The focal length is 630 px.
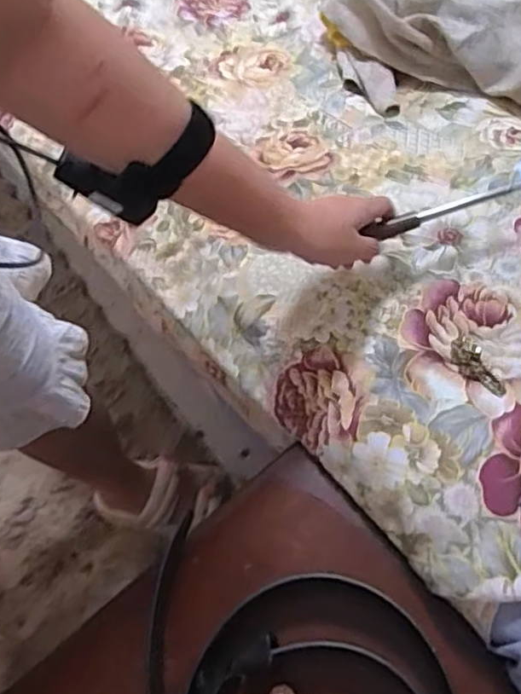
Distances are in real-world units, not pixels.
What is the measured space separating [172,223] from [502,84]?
394 mm

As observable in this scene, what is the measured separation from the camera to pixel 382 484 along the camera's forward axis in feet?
1.60

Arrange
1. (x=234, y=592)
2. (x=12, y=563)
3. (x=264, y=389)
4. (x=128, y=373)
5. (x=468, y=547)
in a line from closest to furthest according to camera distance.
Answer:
(x=468, y=547), (x=234, y=592), (x=264, y=389), (x=12, y=563), (x=128, y=373)

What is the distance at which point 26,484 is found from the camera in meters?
1.08

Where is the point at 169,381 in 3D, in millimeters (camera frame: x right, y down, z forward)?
(-153, 52, 1178)

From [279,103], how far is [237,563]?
0.47 m

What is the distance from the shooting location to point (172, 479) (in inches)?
38.20

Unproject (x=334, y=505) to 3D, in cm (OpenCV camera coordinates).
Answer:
(6.3, 12.3, 52.7)

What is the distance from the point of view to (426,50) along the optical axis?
2.140 feet

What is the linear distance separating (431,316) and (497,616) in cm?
22.7

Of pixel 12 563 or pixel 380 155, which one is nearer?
pixel 380 155

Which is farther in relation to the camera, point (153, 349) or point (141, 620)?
point (153, 349)

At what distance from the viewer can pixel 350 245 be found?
18.83 inches

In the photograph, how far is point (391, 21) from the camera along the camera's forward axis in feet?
2.14

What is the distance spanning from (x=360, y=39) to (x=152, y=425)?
2.252 ft

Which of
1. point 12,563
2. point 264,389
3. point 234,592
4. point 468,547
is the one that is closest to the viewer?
point 468,547

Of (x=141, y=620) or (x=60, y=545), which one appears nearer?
(x=141, y=620)

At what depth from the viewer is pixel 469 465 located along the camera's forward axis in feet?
1.51

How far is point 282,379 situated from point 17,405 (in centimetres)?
27.0

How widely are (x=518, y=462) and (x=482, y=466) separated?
0.087 ft

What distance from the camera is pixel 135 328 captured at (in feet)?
3.99

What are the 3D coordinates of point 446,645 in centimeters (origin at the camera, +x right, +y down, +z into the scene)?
(13.3, 20.5, 46.2)

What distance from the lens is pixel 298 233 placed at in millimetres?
452
